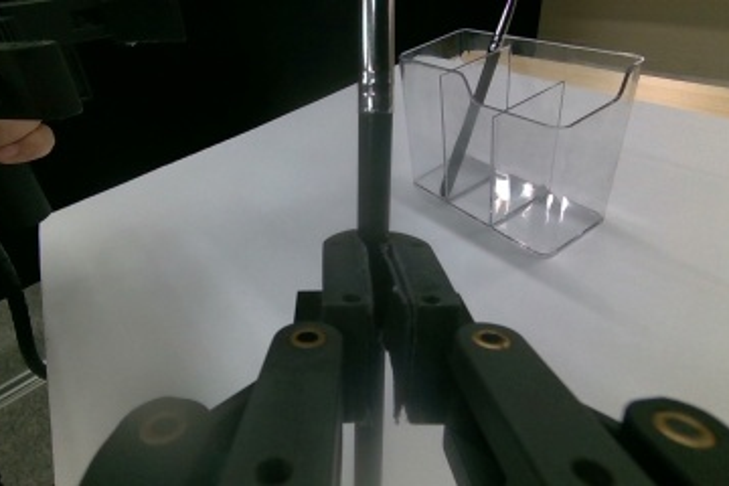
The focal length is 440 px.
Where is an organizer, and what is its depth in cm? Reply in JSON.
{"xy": [533, 152], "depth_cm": 22.8}
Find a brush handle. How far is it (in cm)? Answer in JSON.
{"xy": [371, 152], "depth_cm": 8.4}
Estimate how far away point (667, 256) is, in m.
0.243
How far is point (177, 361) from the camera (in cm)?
26.0
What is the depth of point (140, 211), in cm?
40.8
